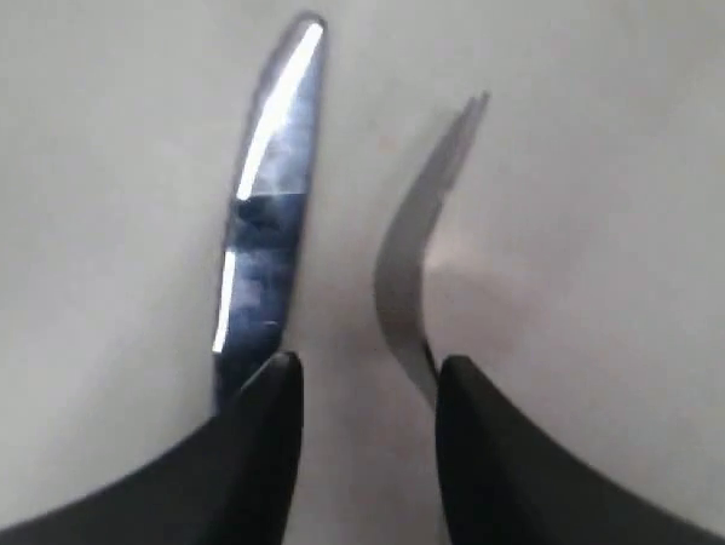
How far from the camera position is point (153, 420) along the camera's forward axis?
0.462 feet

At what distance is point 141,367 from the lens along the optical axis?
140mm

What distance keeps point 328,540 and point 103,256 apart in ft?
0.281

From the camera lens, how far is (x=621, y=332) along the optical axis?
0.152 metres

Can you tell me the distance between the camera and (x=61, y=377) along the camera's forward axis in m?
0.138

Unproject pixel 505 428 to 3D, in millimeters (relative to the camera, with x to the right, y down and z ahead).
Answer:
(21, 23, 89)

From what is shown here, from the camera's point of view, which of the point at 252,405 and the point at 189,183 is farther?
the point at 189,183

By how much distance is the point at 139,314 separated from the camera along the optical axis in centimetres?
13.9

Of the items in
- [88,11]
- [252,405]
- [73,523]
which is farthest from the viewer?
[88,11]

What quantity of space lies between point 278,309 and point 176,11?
2.84 inches

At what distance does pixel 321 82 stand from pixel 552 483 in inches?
3.99

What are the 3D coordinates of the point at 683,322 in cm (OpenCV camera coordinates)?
(8.1, 1.3, 15.3)

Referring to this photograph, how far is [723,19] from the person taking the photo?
0.493 feet

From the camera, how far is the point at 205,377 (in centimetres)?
14.1

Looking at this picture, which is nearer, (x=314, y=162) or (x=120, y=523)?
(x=120, y=523)

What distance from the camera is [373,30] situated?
0.140m

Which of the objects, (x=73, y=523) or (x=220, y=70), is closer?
(x=73, y=523)

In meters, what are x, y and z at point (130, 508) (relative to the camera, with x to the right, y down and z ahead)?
(-0.024, 0.024, 0.064)

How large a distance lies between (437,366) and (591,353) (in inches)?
1.53

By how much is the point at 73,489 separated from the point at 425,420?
0.273 feet

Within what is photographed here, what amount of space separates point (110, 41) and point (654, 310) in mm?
145

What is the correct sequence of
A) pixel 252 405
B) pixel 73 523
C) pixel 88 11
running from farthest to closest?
pixel 88 11
pixel 252 405
pixel 73 523

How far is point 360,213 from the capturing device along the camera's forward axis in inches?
5.60
